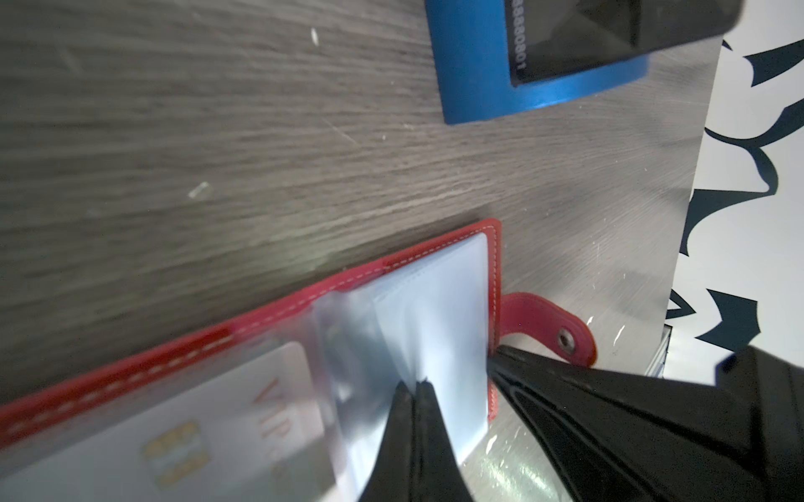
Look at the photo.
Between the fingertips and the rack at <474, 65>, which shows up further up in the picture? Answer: the rack at <474, 65>
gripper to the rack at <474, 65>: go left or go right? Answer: right
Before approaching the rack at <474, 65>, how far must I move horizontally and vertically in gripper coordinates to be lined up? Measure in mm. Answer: right 21 millimeters / up 94 millimeters
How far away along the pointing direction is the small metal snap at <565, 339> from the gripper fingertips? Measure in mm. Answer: 24 millimeters
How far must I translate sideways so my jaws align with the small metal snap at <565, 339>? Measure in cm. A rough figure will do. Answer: right 7 centimeters
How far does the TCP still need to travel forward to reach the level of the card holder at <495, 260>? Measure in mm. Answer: 47 millimeters
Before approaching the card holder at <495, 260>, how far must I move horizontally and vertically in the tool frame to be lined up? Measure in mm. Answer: right 40 millimeters / up 25 millimeters
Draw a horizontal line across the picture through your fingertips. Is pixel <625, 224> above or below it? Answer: above
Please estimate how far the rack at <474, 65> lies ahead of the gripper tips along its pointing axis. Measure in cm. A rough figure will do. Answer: 3 centimeters
